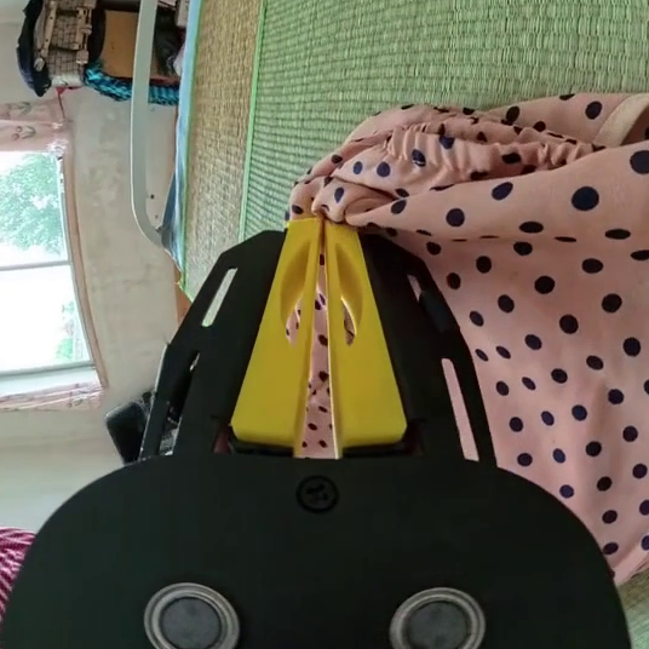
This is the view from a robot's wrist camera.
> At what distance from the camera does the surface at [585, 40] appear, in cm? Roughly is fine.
~7 cm
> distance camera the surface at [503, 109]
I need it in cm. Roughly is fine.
~11 cm
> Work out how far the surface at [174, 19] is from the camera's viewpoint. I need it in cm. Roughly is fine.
~118 cm
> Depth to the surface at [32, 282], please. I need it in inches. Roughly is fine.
~92 in
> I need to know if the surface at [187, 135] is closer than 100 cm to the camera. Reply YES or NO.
YES
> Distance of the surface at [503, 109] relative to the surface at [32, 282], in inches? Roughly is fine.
~137 in
